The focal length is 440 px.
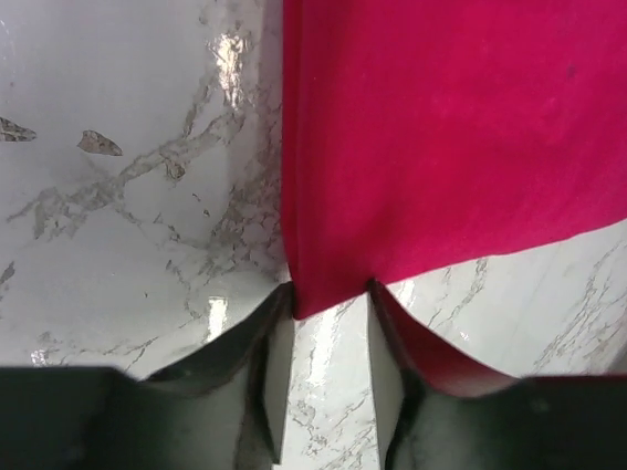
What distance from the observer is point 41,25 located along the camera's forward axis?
88mm

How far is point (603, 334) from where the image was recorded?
0.35 m

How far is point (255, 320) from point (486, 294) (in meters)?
0.16

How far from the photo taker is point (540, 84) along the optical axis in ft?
0.48

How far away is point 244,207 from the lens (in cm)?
13.1

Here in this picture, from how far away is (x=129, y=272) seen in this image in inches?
4.94

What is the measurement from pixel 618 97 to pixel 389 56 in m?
0.12

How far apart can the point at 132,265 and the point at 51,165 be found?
0.115ft

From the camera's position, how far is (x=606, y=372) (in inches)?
16.29

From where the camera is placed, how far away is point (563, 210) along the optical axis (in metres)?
0.19

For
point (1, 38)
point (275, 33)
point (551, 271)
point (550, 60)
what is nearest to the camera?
point (1, 38)

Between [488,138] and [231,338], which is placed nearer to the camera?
[231,338]

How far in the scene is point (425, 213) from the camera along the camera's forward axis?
15.5cm

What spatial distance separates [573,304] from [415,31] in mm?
248

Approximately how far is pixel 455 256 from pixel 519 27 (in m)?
0.09

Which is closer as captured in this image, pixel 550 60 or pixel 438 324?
pixel 550 60

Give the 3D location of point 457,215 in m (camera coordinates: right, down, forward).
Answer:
(0.054, -0.008, 0.162)

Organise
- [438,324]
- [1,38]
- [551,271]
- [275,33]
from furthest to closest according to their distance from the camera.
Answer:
[551,271]
[438,324]
[275,33]
[1,38]

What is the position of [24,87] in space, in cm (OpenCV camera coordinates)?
(-6.0, -3.1, 9.2)

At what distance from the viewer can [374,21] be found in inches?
4.30

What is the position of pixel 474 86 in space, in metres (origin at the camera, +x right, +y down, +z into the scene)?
(0.051, -0.047, 0.135)

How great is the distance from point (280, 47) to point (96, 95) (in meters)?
0.04

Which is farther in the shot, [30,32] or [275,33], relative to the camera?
[275,33]
